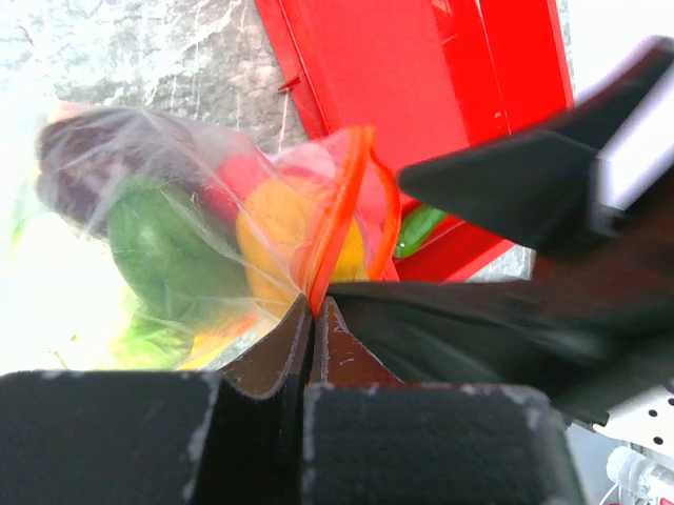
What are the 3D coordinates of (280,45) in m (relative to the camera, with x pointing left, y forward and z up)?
(0.043, 0.323, 0.165)

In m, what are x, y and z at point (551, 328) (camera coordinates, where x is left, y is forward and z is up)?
(-0.051, 0.097, -0.018)

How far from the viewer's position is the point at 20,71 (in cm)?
27.8

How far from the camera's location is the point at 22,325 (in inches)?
11.48

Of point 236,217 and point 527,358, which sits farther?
point 236,217

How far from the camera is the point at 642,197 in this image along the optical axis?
0.488 feet

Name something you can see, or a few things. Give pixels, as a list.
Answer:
- zipper [339,200]
- bag [157,179]

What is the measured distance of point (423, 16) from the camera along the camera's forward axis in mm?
419

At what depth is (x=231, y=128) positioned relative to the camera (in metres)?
0.341

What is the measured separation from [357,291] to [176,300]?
5.03 inches

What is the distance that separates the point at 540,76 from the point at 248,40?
0.950 ft

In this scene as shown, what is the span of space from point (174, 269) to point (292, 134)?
19.7 cm

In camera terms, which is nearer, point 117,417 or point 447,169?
point 117,417

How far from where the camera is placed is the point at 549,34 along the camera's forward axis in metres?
0.390

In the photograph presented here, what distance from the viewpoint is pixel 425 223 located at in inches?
16.29

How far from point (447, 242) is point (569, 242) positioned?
26.4 centimetres

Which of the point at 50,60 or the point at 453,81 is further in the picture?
the point at 453,81

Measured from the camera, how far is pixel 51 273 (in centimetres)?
29.0
